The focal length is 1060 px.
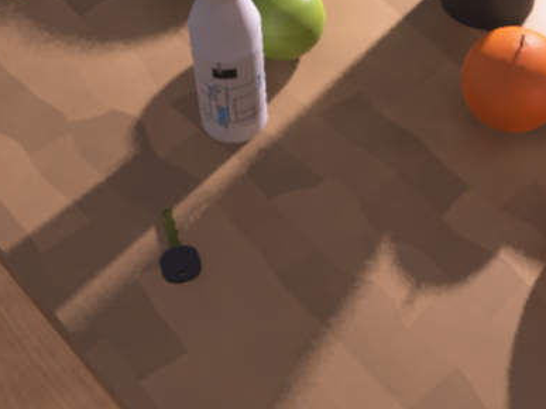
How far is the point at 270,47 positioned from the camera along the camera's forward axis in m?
0.75

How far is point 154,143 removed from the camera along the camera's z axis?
746 mm

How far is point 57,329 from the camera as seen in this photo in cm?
68.7

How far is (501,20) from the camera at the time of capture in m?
0.79

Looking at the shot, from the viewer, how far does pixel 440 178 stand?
2.353 ft

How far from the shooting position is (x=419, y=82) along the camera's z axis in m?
0.77

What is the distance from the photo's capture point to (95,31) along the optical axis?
810mm
